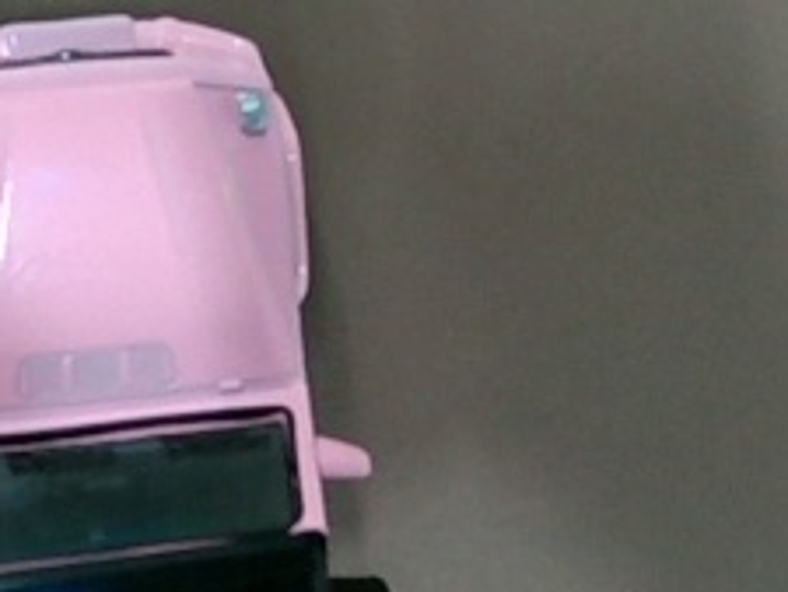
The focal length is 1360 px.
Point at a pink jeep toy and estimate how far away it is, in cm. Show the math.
Pixel: (78, 183)
Opposite edges: (50, 21), (113, 550)
Apparent span = √((113 - 50)² + (550 - 21)²) = 533 px
Real span ≈ 5.6 cm
Depth = focal length · real span / apparent span = 1360 · 5.6 / 533 = 14.3 cm
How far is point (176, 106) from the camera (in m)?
0.144
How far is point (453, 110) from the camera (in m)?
0.179
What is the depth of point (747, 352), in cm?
18.9
